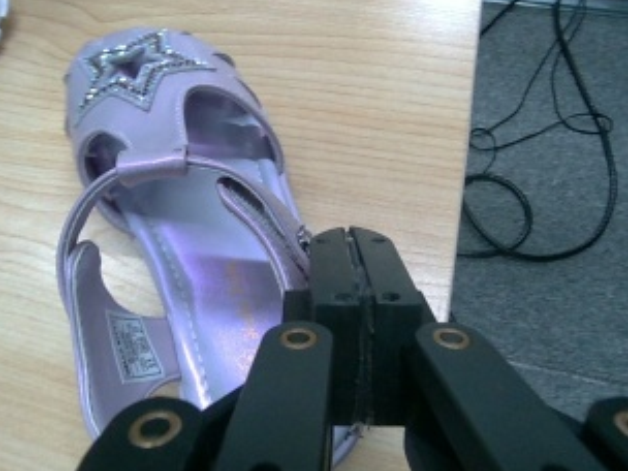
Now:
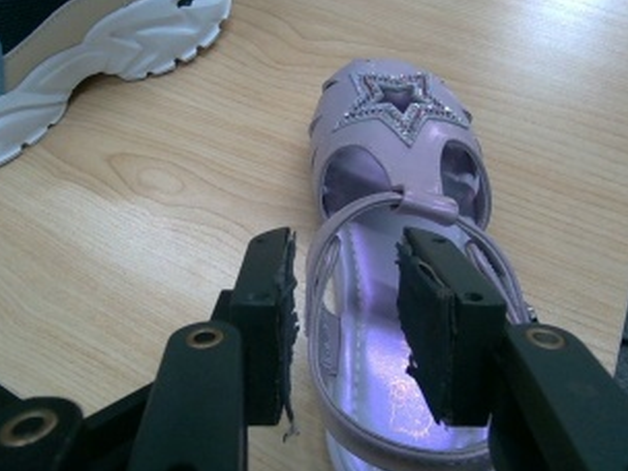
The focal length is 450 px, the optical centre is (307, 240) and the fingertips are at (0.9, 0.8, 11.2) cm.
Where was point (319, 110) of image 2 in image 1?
[68, 106]
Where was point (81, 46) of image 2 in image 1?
out of view
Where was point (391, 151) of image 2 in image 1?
[130, 123]
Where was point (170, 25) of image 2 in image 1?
out of view
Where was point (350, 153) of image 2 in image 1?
[107, 140]
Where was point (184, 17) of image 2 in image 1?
out of view
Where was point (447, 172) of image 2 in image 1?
[222, 119]
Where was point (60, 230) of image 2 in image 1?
out of view
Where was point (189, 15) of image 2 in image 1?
out of view
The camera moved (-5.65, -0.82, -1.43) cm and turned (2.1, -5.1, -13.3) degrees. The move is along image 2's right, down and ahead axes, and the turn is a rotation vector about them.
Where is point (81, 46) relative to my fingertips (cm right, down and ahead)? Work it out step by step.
Match in image 1: out of view, so can't triangulate
Estimated depth ≈ 21.8 cm
Right of the camera ≈ -11.1 cm
Down from the camera ≈ -9.5 cm
Offset = (right, down, depth) - fingertips = (-11.1, -9.5, 21.8) - (0.9, 0.8, 11.2) = (-12.0, -10.3, 10.6) cm
Between the fingers? no
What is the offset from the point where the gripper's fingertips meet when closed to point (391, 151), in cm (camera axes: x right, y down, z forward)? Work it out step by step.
Match in image 1: (130, 123)
Lens distortion: small
With the camera's turn undone = (130, 123) rotated by (-2.1, 5.1, 13.3) degrees = (204, 112)
Parallax in x = 204 - 391 = -187 px
Pixels from centre = 204 - 307 = -103 px
Depth = (focal length · move right - pixels from centre · move ahead) / parallax = (450 · (-5.65) - (-103) · (-1.43)) / (-187) = (-2542.5 - 147.29) / (-187) = -2689.79 / (-187) = 14.4 cm
Right of the camera = (x - centre x) · depth / focal length = (391 - 307) · 14.4 / 450 = 2.7 cm
Down from the camera = (y - centre y) · depth / focal length = (151 - 240) · 14.4 / 450 = -2.8 cm
Offset = (right, down, depth) - fingertips = (2.7, -2.8, 14.4) - (0.9, 0.8, 11.2) = (1.8, -3.6, 3.2) cm
Between the fingers? no
